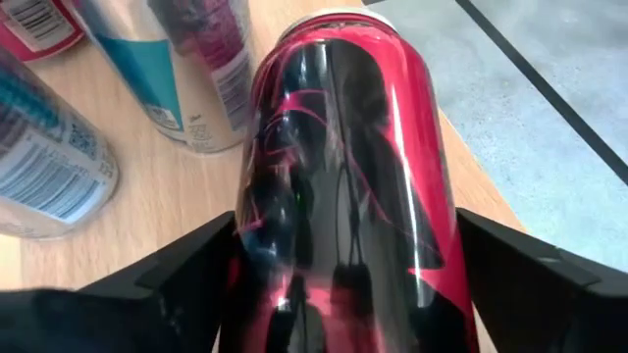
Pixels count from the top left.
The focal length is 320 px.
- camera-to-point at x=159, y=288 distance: 6 cm
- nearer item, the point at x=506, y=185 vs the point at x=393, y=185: the point at x=393, y=185
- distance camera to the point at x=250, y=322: 7 cm
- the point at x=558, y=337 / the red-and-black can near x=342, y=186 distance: 5 cm
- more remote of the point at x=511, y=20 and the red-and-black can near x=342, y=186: the point at x=511, y=20
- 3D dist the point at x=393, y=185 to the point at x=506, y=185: 133 cm
